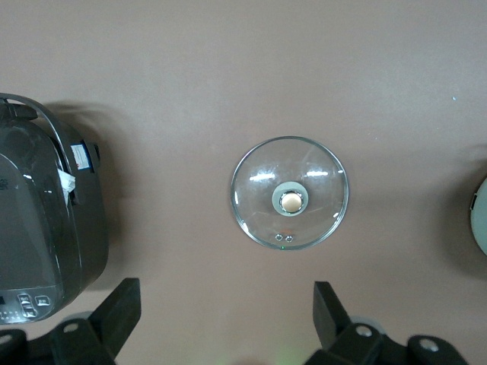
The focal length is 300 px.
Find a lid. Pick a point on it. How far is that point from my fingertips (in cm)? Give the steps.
Where the fingertips would meet: pixel (227, 297), depth ≈ 16.4 cm
Lid: pixel (290, 182), depth ≈ 58.1 cm
Ahead = object depth − fingertip depth = 58.1 − 16.4 = 41.7 cm
Right of the fingertips ≈ 9.8 cm
Down from the fingertips ≈ -6.8 cm
Distance = √(ahead² + right² + down²) = √(41.7² + 9.8² + (-6.8)²) = 43.4 cm
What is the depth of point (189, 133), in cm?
60.3
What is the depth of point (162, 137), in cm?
60.7
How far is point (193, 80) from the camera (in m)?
0.584
